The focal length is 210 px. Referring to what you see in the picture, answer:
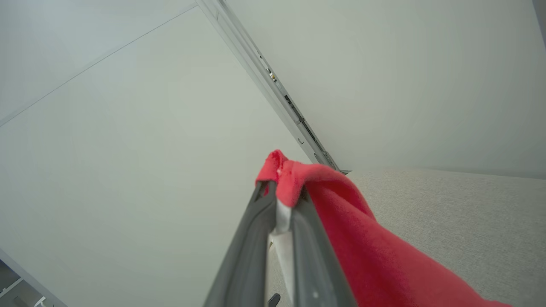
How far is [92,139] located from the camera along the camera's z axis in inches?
25.03

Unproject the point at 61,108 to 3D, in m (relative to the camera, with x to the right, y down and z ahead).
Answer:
(-0.631, -0.136, 0.605)

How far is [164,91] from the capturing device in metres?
0.68

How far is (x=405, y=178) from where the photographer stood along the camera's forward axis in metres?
0.52

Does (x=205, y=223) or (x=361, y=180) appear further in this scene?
(x=205, y=223)

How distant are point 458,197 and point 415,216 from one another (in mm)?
84

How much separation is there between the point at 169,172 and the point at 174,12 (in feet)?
1.69

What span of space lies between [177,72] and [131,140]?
263 millimetres

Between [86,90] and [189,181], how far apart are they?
0.41 m

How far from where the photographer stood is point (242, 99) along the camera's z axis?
74.1 centimetres

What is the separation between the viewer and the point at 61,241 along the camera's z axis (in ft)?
2.11

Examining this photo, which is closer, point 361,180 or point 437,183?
point 437,183

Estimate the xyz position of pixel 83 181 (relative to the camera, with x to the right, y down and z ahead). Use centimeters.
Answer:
(-59.1, 8.5, 64.2)

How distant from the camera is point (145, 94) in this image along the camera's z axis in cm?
66.3

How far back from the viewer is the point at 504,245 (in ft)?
0.93

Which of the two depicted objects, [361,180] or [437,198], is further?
[361,180]

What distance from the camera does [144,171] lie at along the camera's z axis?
68.5 cm

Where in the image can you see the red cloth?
(341, 222)
